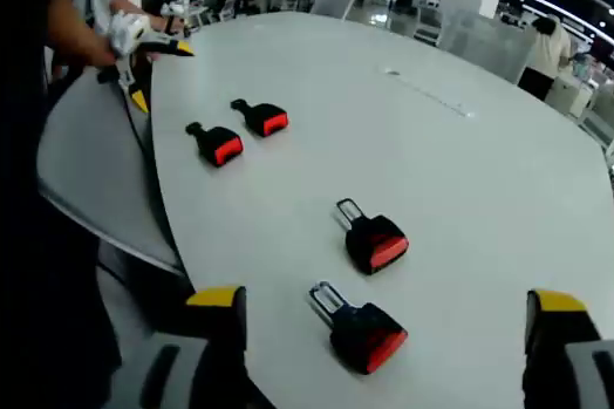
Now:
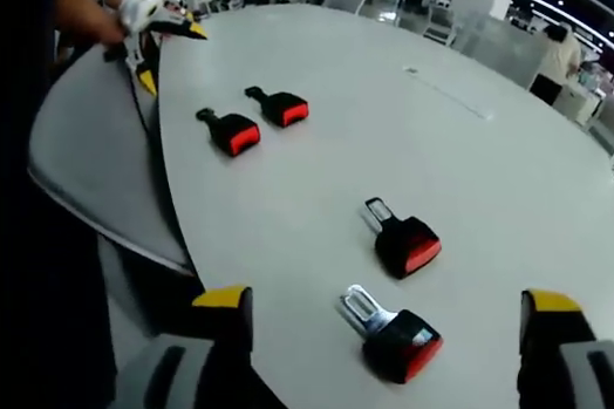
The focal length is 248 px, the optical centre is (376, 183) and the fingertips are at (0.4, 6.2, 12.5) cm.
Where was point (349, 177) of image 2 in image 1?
[325, 181]
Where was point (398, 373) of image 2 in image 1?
[364, 364]
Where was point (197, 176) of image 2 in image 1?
[187, 186]
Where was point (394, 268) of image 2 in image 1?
[362, 265]
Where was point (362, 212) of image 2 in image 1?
[335, 213]
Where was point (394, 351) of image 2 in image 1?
[359, 343]
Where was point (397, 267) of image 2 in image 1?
[365, 263]
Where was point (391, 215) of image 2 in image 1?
[361, 214]
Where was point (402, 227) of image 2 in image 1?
[370, 225]
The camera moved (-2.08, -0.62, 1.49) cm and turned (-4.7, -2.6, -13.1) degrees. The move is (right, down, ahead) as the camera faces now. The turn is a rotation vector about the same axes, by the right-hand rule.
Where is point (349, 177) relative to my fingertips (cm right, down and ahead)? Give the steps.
In image 1: (325, 181)
Lens distortion: too large to triangulate
Estimated depth ~ 29.6 cm
Right of the camera = (x - centre x) * depth / focal length = (349 - 376) * 29.6 / 248 = -3.2 cm
Down from the camera = (y - centre y) * depth / focal length = (177 - 183) * 29.6 / 248 = -0.7 cm
Offset = (right, down, depth) - fingertips = (-3.2, -0.7, 29.6) - (0.4, 6.2, 12.5) = (-3.6, -6.9, 17.1) cm
If I closed now, would that point be between the fingertips? no
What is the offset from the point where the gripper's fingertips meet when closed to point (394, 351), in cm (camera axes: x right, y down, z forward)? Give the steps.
In image 1: (359, 343)
Lens distortion: too large to triangulate
Estimated depth ~ 14.8 cm
Right of the camera ~ 1.3 cm
Down from the camera ~ 12.1 cm
Offset = (right, down, depth) - fingertips = (1.3, 12.1, 14.8) - (0.4, 6.2, 12.5) = (0.9, 5.9, 2.3) cm
If I closed now, would that point be between the fingertips? no
